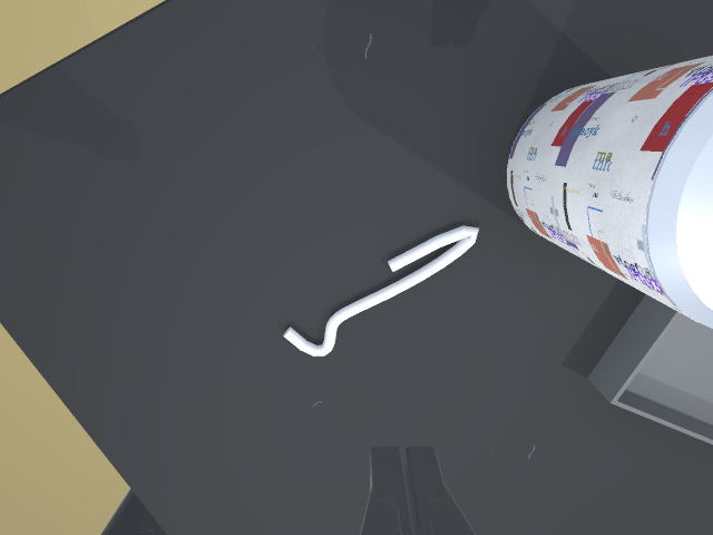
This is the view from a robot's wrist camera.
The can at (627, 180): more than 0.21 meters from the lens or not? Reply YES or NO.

NO

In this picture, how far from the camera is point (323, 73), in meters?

0.188 meters

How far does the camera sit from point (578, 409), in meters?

0.243 meters

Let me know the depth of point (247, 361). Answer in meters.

0.234 meters

